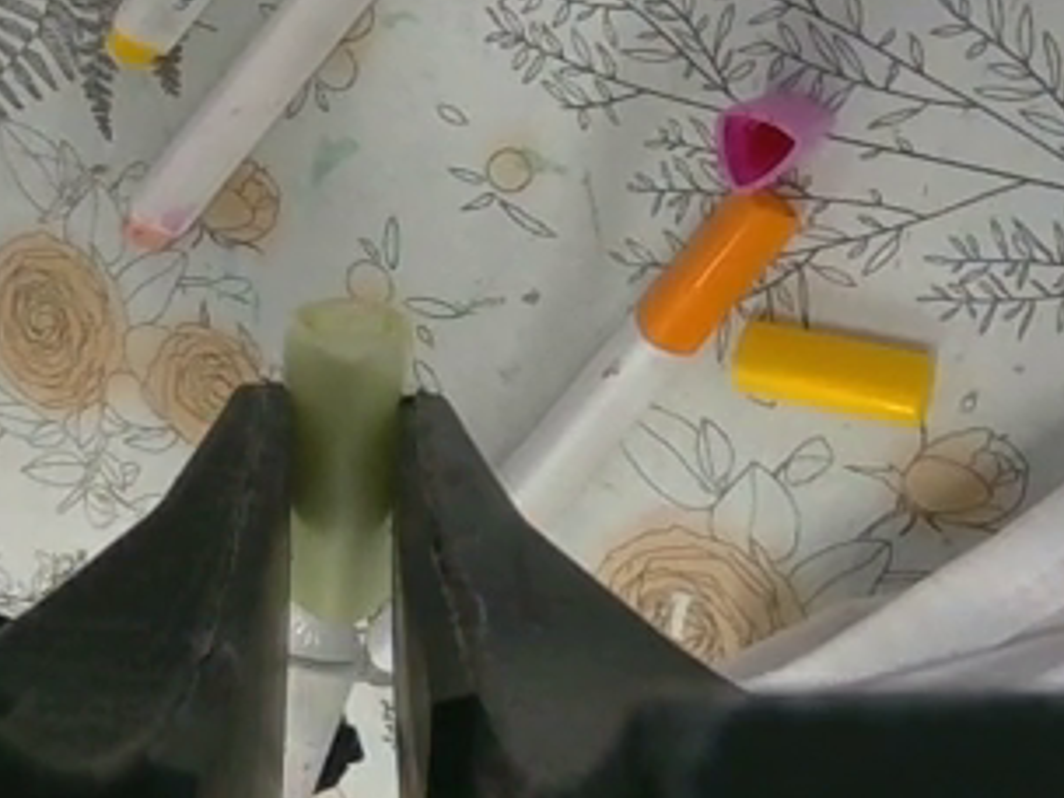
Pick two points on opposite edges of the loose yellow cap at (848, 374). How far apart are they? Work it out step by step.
Actual span: about 3.1 cm
Endpoints: (732, 353), (932, 389)
Apparent span = sqrt((932 - 732)^2 + (389 - 353)^2) = 203 px
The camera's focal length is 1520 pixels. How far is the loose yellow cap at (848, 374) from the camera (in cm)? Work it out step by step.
Distance = focal length * actual span / apparent span = 1520 * 3.1 / 203 = 23.2 cm
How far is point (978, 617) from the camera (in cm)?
22.8
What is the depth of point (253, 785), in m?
0.091
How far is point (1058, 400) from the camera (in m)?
0.236
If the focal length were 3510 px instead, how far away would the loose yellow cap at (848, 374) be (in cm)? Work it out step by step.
Distance = focal length * actual span / apparent span = 3510 * 3.1 / 203 = 53.6 cm
